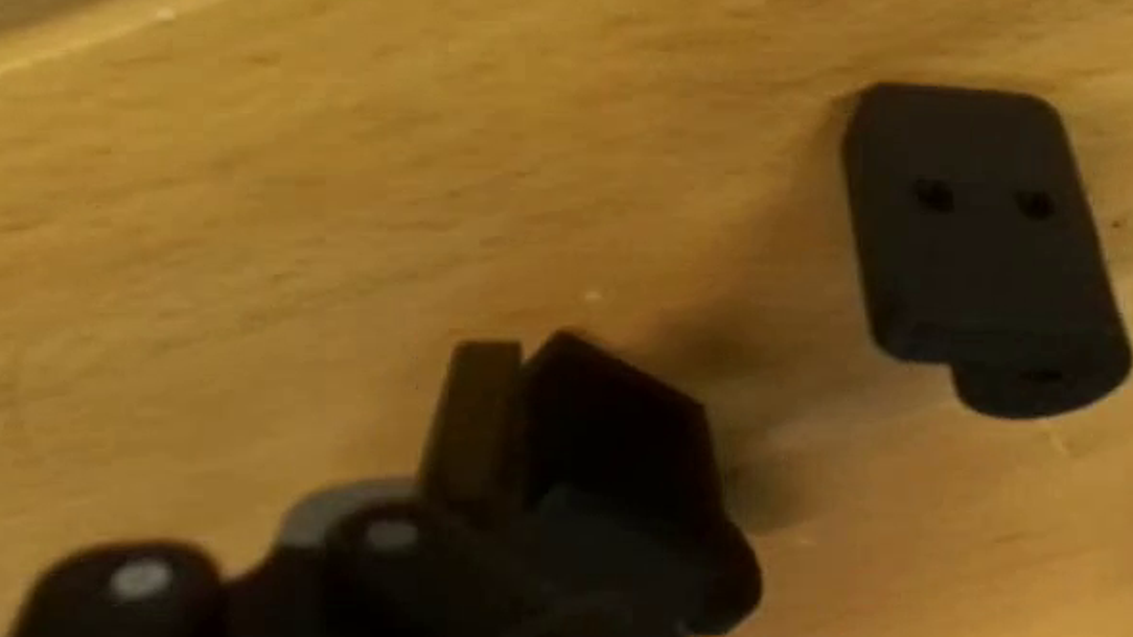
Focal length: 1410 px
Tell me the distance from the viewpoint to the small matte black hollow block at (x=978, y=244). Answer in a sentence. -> The z-distance from the camera to the small matte black hollow block at (x=978, y=244) is 18.3 cm.
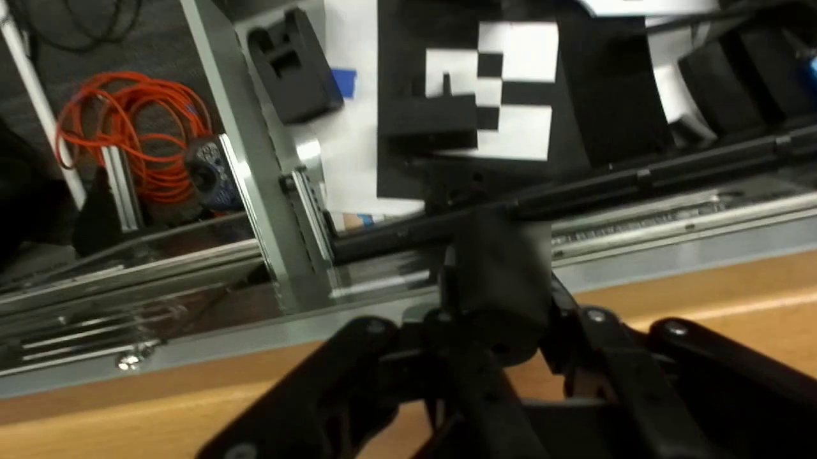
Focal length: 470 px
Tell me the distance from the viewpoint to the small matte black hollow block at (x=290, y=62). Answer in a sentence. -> The z-distance from the camera to the small matte black hollow block at (x=290, y=62) is 36.7 cm.
